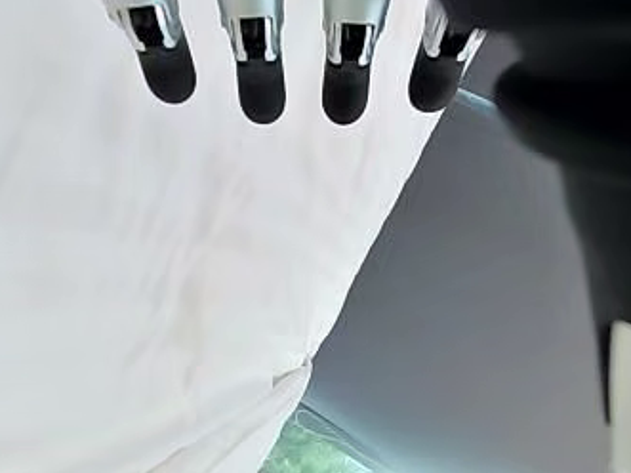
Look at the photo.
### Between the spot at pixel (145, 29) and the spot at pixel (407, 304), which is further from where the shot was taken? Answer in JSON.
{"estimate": "spot at pixel (407, 304)"}

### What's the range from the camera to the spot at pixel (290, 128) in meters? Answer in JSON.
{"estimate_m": 0.455}

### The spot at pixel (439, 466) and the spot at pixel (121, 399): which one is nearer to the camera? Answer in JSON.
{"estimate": "spot at pixel (121, 399)"}

